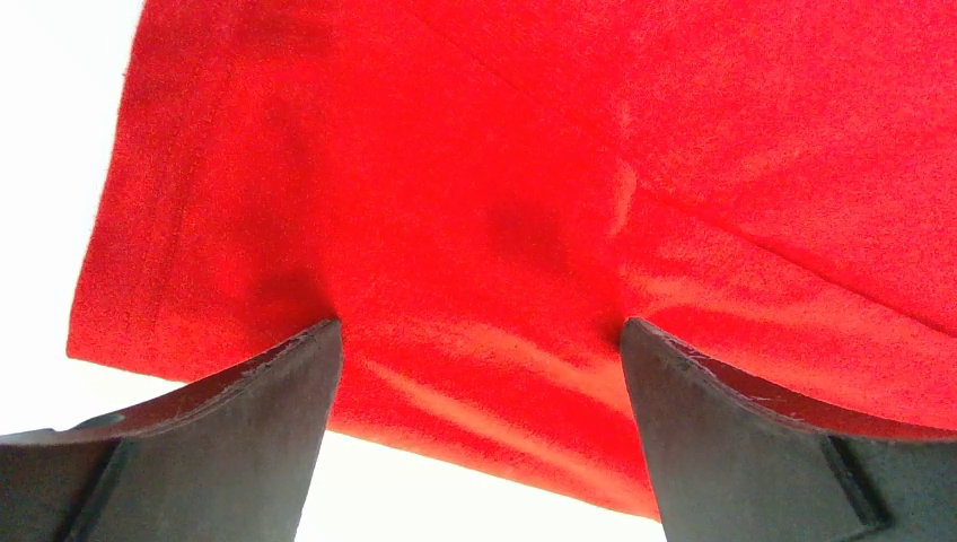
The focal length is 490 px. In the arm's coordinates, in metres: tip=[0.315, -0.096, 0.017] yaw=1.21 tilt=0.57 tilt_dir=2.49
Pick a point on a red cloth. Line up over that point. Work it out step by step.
Red cloth: pixel (476, 175)
Spot straight below the gripper: (475, 330)
Error right in the picture ~ 0.001 m
Error up in the picture ~ 0.048 m
Picture right, in the arm's axes = (cos(yaw), sin(yaw)) = (cos(1.21), sin(1.21)) = (0.353, 0.936)
Picture up, in the arm's axes = (-sin(yaw), cos(yaw)) = (-0.936, 0.353)
Move = error right * picture right + error up * picture up = 0.001 * (0.353, 0.936) + 0.048 * (-0.936, 0.353) = (-0.045, 0.018) m
Goal = tip + move = (0.315, -0.096) + (-0.045, 0.018) = (0.270, -0.078) m
Length of the move = sqrt((-0.045)**2 + 0.018**2) = 0.048 m
Already lined up (within 0.02 m)? 0.048 >= 0.02, so no
